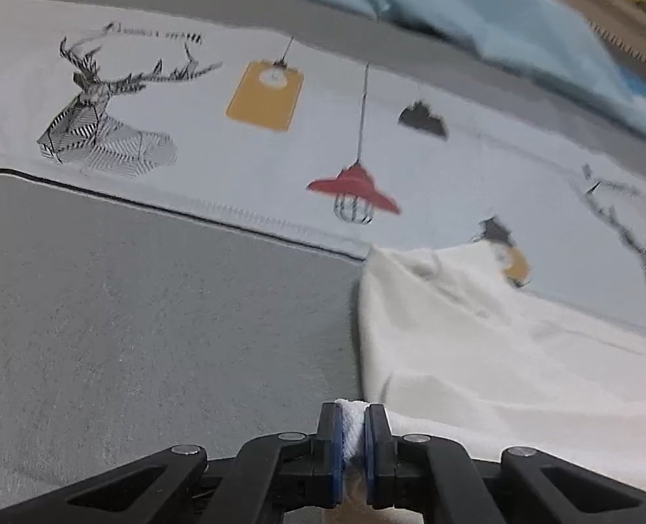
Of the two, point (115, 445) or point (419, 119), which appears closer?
point (115, 445)

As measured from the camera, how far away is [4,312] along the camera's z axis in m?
0.249

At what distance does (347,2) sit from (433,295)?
0.525 m

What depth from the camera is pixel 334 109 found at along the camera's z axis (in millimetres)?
462

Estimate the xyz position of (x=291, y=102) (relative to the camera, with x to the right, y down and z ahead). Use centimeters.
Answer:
(-3.1, -15.4, 45.0)

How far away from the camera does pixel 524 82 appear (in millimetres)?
661

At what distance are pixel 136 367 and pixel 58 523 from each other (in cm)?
20.5

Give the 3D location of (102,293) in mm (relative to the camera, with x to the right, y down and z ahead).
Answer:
(-135, 18, 276)

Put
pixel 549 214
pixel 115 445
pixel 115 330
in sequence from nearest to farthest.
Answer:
pixel 115 445 → pixel 115 330 → pixel 549 214

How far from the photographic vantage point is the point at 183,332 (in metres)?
0.276

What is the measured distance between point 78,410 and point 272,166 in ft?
0.780

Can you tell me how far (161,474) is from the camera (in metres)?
0.085

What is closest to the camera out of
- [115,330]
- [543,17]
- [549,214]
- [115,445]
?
[115,445]

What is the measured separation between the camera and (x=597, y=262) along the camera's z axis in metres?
0.436

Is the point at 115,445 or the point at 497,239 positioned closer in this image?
the point at 115,445

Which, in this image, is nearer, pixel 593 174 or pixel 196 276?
pixel 196 276

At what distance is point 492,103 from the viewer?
0.581 metres

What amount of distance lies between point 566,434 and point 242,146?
0.325 metres

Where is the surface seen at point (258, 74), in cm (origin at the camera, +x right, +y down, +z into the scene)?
(-6.7, -19.0, 46.5)

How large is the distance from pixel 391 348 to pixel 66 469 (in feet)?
0.645

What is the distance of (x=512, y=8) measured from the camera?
0.651m

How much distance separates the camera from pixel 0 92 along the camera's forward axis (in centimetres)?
36.1

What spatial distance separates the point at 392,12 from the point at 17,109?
0.523 m
